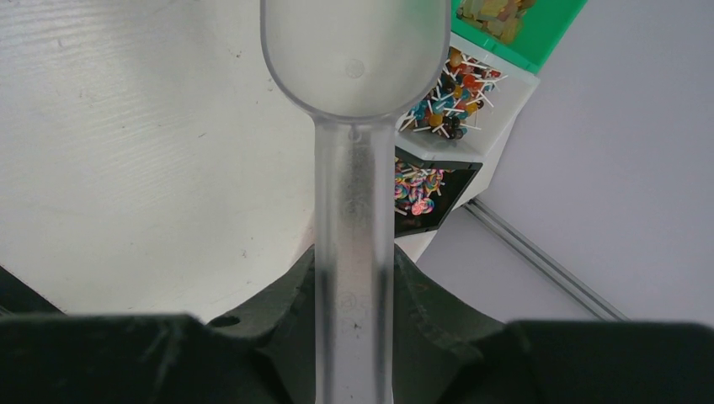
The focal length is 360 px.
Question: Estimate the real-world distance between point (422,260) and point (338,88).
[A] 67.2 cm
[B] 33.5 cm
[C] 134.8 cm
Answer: A

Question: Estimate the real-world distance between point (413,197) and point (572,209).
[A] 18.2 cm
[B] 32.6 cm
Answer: B

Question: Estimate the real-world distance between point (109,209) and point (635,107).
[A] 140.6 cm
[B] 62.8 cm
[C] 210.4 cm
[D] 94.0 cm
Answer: B

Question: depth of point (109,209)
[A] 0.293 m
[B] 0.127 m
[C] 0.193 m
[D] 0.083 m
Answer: A

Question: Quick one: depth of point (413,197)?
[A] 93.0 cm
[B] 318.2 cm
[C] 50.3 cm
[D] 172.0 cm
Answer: C

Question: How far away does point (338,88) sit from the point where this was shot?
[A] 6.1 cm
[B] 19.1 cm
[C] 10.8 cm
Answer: C

